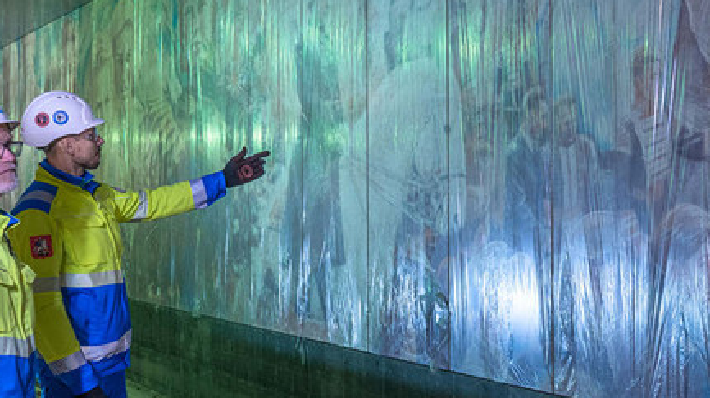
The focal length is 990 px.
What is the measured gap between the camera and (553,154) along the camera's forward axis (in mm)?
5181

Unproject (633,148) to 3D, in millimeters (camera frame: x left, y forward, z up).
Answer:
(-1330, 4685, 243)

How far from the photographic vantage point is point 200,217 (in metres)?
9.55

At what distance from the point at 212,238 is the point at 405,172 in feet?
11.0

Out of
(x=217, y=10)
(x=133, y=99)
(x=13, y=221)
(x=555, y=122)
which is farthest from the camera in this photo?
(x=133, y=99)

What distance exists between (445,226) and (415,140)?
0.64 m

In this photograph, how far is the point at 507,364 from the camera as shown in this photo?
556 centimetres

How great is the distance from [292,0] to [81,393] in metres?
4.59

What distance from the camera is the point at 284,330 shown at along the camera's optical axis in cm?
804

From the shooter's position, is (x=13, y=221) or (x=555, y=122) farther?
(x=555, y=122)

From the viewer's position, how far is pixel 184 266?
32.6ft

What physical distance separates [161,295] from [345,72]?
14.2 feet

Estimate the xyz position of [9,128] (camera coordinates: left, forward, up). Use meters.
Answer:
(1.18, 3.51, 0.24)

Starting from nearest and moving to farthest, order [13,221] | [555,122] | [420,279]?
[13,221]
[555,122]
[420,279]

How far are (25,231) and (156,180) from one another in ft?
20.6

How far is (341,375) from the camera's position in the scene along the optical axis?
7.27m

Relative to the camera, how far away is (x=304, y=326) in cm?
775

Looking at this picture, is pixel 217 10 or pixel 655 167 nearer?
pixel 655 167

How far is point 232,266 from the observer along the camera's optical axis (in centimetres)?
893

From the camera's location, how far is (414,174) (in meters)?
6.39

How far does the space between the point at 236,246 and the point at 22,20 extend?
652 cm

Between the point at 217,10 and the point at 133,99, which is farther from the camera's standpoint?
the point at 133,99

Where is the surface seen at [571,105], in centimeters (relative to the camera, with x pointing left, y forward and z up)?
(-111, 505, 48)
